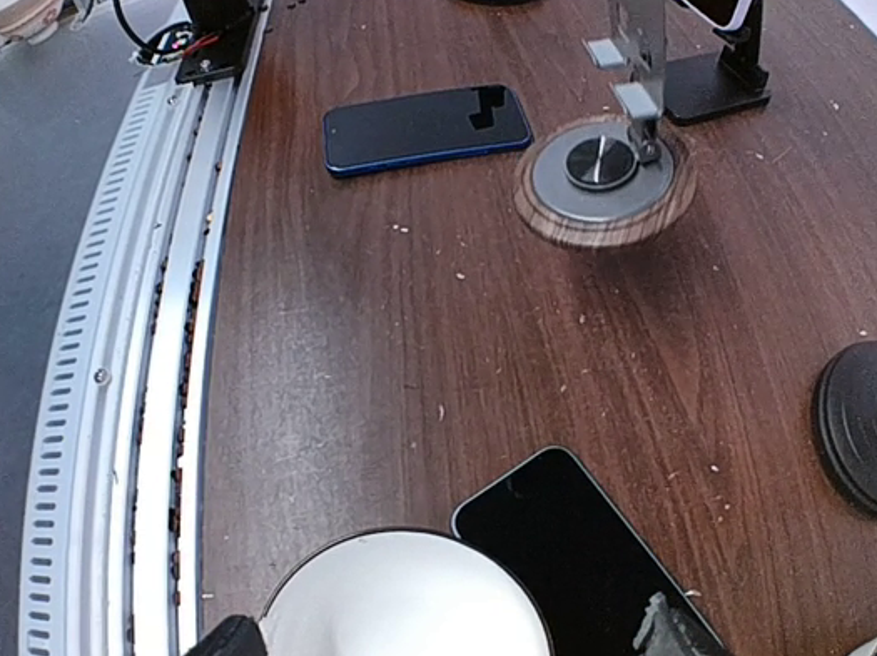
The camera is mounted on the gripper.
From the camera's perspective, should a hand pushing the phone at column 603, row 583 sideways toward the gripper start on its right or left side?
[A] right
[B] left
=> A
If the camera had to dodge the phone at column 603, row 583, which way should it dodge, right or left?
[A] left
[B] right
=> A
